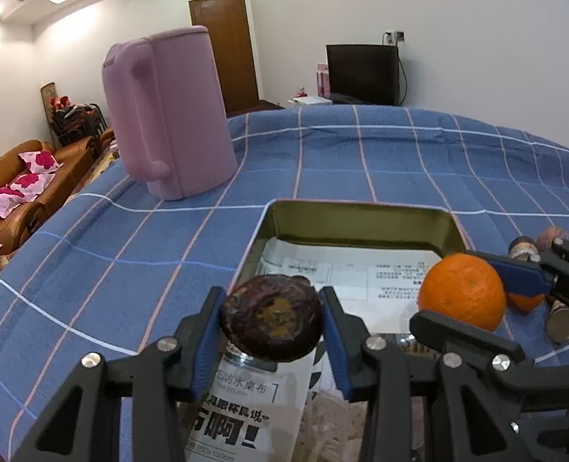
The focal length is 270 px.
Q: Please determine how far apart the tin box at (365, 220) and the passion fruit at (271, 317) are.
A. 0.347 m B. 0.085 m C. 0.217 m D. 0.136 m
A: D
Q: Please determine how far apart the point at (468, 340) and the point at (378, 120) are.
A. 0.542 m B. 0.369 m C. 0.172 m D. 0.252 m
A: B
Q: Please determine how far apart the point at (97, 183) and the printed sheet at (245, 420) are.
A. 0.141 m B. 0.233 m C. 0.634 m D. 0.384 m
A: D
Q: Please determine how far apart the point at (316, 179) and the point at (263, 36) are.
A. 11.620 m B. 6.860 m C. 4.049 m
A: C
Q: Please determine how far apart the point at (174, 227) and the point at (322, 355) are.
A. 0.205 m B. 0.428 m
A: A
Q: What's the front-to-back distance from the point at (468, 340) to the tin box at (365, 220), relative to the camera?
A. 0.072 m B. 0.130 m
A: B
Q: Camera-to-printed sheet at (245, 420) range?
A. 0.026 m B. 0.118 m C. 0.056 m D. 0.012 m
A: B
